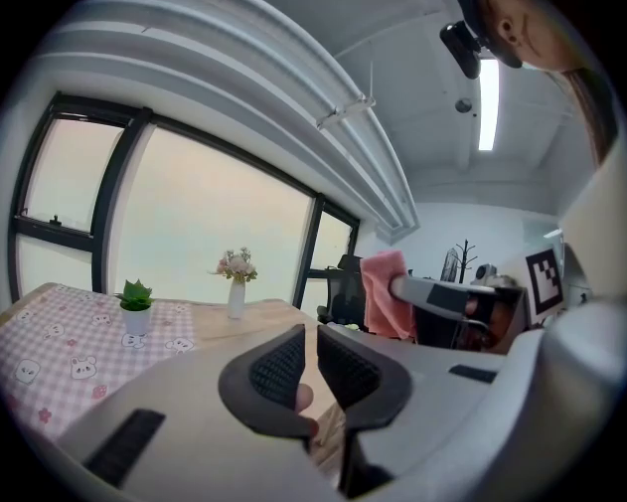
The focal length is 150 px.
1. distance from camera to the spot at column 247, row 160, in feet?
Approximately 3.4 ft.
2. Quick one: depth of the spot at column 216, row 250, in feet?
Approximately 3.4 ft.
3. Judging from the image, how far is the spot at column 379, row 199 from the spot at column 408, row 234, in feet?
Approximately 4.1 ft.
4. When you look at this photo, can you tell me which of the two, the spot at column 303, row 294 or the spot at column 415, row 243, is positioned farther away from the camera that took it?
The spot at column 415, row 243.
